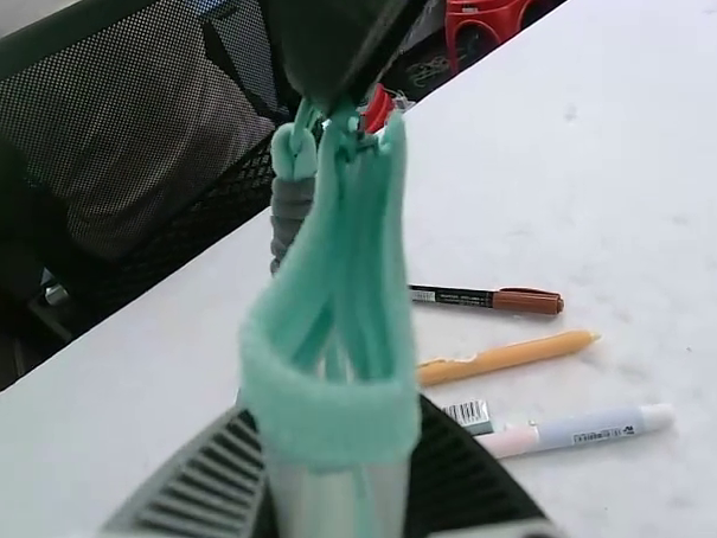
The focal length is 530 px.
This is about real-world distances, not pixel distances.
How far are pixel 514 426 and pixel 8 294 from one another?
1647mm

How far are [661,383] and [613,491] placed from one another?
0.065 metres

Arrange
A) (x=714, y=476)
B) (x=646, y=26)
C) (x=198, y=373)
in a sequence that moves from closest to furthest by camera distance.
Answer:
(x=714, y=476) → (x=198, y=373) → (x=646, y=26)

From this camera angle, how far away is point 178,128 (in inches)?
35.33

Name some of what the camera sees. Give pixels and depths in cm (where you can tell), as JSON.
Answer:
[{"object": "teal pouch", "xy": [338, 286]}, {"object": "bench", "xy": [640, 166], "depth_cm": 40.3}, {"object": "brown marker", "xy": [486, 299], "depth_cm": 35.1}]

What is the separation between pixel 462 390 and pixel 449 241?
14.1 cm

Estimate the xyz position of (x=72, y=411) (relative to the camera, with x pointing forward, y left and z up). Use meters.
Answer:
(0.429, 0.229, -0.115)

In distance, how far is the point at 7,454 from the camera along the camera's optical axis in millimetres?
418

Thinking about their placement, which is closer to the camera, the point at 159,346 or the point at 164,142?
the point at 159,346

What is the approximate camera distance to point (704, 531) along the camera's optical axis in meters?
0.220

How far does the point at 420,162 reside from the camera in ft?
1.714

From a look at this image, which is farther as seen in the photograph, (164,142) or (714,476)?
(164,142)

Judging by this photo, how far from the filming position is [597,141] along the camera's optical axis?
44.6 centimetres

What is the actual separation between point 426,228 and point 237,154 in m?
0.627

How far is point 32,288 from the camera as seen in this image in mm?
1592

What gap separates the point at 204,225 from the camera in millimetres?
835

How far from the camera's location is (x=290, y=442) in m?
0.089

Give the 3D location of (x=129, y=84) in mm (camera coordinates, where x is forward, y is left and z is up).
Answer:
(808, 344, 277)
